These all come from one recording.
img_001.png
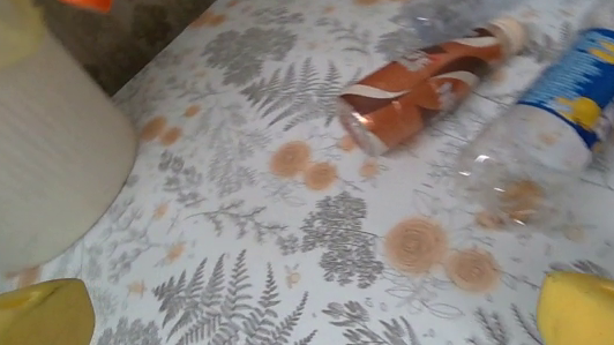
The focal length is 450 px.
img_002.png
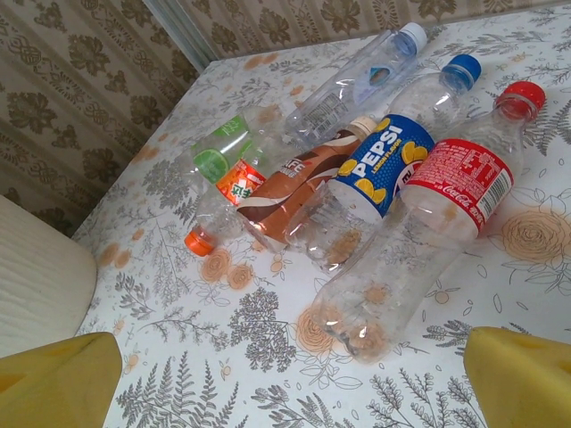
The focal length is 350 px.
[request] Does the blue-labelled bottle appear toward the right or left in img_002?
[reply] right
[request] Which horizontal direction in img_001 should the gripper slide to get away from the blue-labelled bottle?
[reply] left
